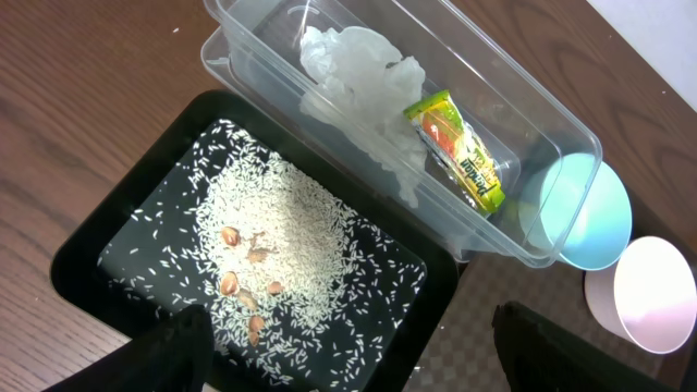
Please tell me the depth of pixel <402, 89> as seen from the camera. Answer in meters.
0.340 meters

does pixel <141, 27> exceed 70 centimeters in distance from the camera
no

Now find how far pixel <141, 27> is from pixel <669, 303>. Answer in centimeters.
61.6 centimeters

